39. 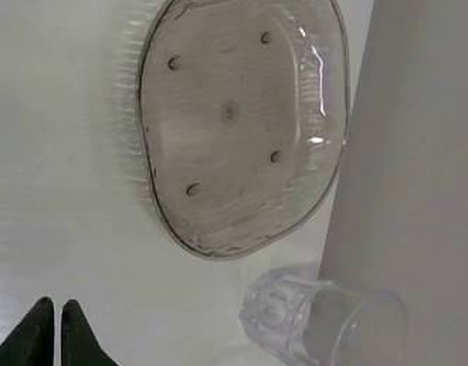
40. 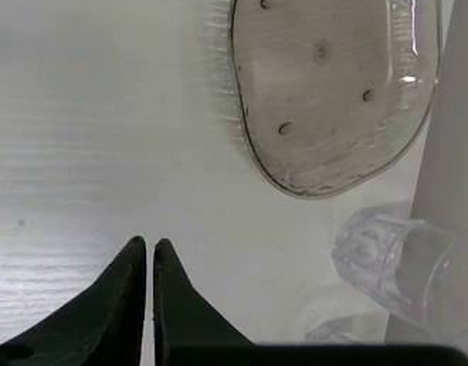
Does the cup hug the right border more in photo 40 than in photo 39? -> yes
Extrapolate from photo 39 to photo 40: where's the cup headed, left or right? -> right
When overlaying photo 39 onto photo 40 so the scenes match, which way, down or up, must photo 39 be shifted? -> up
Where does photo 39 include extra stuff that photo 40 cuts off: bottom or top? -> top
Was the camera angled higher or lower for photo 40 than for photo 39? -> lower
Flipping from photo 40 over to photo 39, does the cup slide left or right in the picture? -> left
